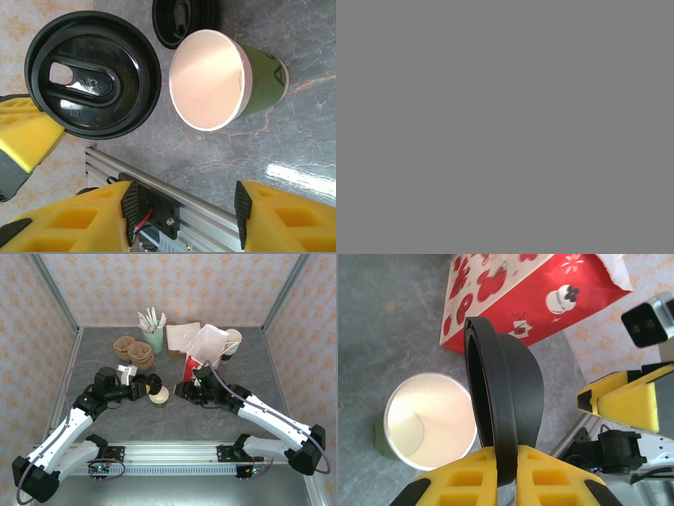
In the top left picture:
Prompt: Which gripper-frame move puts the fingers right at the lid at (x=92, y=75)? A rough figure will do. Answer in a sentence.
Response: It's 6 cm left, 2 cm up and 8 cm forward.

